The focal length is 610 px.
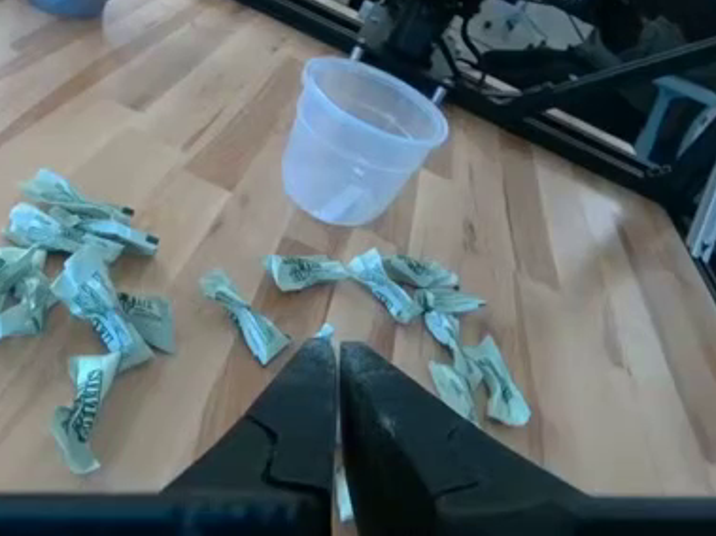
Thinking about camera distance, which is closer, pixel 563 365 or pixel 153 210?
pixel 153 210

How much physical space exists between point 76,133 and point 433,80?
1.510ft

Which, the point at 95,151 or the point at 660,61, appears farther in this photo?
the point at 660,61

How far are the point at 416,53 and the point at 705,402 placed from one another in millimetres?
468

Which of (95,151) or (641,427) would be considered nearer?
(95,151)

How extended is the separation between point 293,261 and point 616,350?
0.868ft

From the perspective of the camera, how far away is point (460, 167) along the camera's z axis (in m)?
0.617

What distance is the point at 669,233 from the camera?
0.736 metres

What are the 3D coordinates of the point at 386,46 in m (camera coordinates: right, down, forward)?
(0.031, -0.260, 0.725)

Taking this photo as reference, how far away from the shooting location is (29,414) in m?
0.238

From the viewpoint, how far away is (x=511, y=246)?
1.759 ft

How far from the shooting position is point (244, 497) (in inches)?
1.38

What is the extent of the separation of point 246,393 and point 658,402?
1.012 ft

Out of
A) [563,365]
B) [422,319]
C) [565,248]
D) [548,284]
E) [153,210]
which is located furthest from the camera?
[565,248]

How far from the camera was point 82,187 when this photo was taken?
0.353m

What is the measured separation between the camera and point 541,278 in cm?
51.6

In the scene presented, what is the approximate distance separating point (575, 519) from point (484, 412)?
0.338m

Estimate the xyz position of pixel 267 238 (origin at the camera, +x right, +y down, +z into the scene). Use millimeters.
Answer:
(-60, -19, 394)

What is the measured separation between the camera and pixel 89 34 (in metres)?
0.494

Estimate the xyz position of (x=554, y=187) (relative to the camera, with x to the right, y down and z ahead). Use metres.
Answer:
(0.209, -0.086, 0.687)

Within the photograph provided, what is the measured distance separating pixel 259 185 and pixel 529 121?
451mm

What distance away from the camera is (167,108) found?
0.460 m

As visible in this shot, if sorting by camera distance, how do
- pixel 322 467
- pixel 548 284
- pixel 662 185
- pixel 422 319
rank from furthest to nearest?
pixel 662 185, pixel 548 284, pixel 422 319, pixel 322 467
